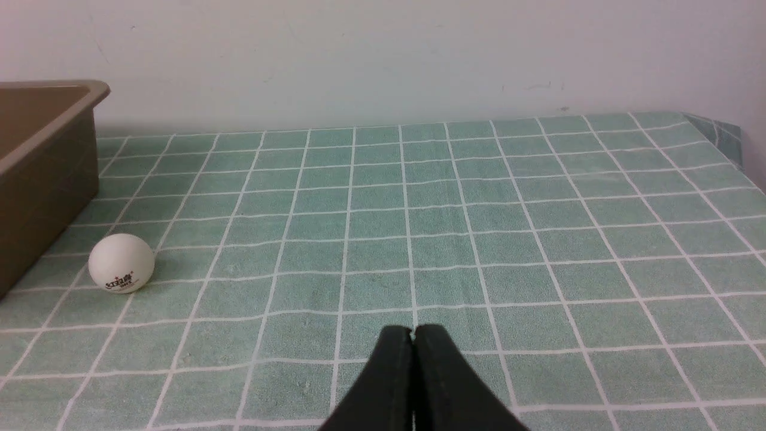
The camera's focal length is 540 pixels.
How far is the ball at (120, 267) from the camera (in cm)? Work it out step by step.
Physical size ≈ 3.9 cm
Opposite edges: (115, 293), (127, 233)
Size in pixels = √((127 − 115)² + (293 − 233)²) = 61 px
Distance = focal length × physical size / size in pixels = 540 × 3.9 / 61 = 34.5 cm
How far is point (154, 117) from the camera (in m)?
0.558
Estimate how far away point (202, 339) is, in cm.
32.8
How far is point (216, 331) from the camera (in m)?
0.334
